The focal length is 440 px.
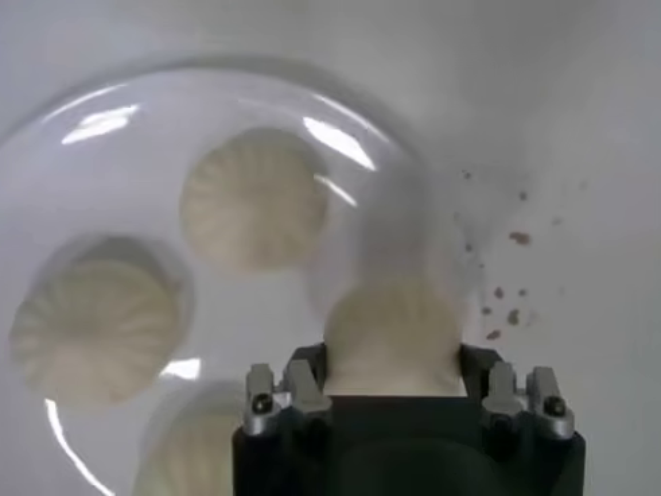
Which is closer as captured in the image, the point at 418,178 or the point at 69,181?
the point at 69,181

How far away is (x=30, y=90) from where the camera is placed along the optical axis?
0.289 meters

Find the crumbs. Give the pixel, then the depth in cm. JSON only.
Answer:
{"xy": [498, 293], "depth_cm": 31.5}

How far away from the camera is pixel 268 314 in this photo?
0.975 feet

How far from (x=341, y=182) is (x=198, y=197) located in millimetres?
92

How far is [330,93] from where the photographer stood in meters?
0.306

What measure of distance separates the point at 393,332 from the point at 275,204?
4.77 inches

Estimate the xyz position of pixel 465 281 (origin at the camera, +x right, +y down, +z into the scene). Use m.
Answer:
(0.098, 0.024, 0.313)

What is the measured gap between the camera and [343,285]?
300mm

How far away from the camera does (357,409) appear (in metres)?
0.154

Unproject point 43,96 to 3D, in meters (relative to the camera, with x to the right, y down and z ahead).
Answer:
(-0.176, -0.094, 0.289)

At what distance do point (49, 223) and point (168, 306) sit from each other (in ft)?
0.274

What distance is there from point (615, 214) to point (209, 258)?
300 mm

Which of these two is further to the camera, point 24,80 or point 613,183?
point 613,183

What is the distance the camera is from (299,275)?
0.299 metres

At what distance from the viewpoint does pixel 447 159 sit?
1.023 ft

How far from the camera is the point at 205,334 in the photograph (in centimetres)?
29.3
